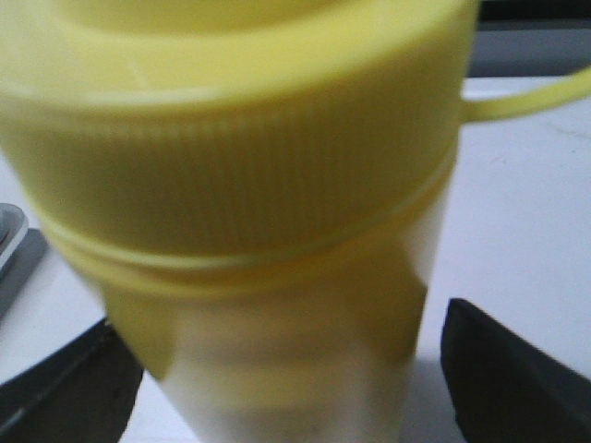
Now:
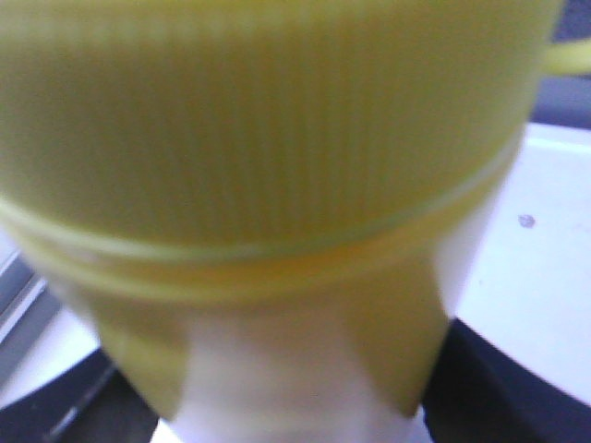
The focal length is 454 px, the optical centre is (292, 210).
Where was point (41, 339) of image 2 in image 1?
out of view
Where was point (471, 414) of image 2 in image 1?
on the gripper
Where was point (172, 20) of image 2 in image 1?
out of view
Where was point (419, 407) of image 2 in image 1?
on the gripper
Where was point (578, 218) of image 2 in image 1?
[494, 152]
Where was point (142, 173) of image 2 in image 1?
out of view
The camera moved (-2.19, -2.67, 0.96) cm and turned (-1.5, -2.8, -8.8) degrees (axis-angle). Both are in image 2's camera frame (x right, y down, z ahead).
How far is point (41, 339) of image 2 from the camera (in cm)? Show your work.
Match in image 1: out of view, so can't triangulate
Depth ≈ 21.7 cm
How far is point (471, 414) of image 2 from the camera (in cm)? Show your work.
Match in image 1: it moves with the camera, so can't triangulate
Depth ≈ 6.6 cm
